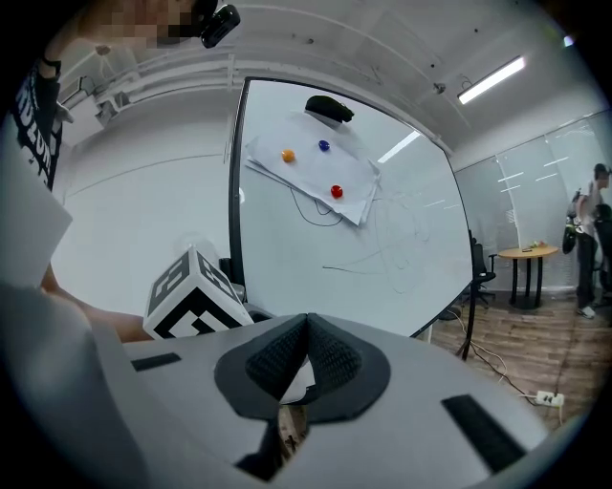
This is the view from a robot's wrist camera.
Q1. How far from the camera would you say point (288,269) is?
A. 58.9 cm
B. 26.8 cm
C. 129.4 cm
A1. B. 26.8 cm

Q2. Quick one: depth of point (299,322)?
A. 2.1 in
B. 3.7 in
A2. B. 3.7 in

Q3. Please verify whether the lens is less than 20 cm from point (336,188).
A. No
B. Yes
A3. A. No

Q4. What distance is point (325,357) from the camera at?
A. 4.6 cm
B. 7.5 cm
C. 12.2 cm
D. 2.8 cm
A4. B. 7.5 cm

